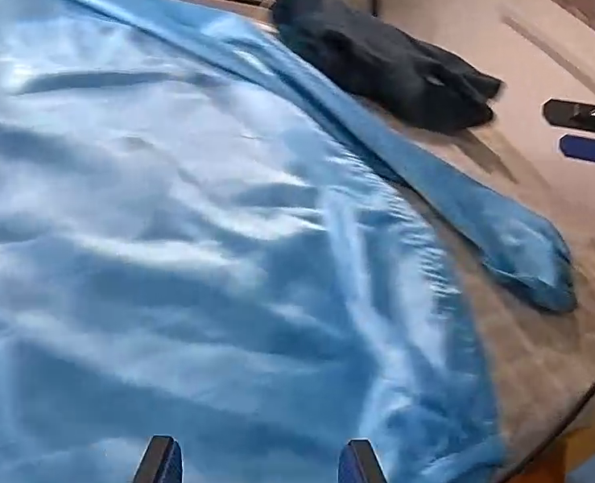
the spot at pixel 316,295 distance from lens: 29.0 centimeters
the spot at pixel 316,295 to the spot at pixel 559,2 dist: 136.3 centimeters
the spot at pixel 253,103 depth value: 44.7 centimeters
